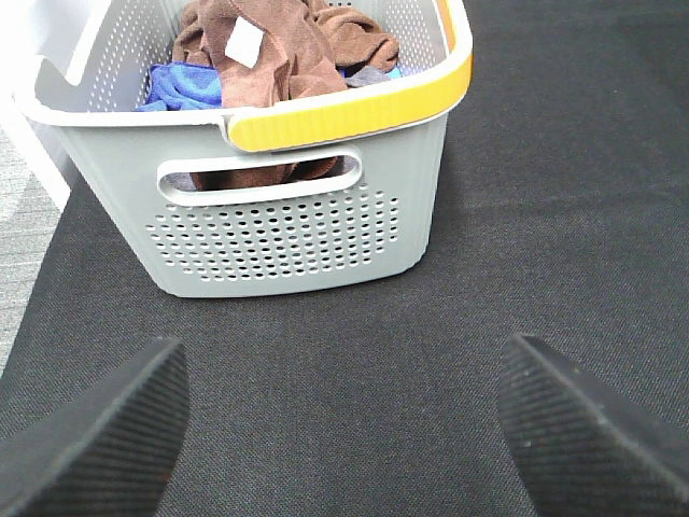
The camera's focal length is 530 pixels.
I want to know how far the spot at pixel (84, 168) is from the camera. Use cm.
32
Any idea how far the grey basket near (292, 231) is from the blue cloth near (178, 85)? Use cm.
21
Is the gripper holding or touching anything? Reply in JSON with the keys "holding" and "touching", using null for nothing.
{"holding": null, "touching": null}
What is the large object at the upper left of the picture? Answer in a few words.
A grey plastic basket
Is it the blue cloth near (178, 85) or the grey basket near (292, 231) that's farther from the camera?
blue cloth
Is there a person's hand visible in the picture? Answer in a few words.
No, there isn't.
Give me the depth of the reddish-brown towel near (282, 44). Use cm.
47
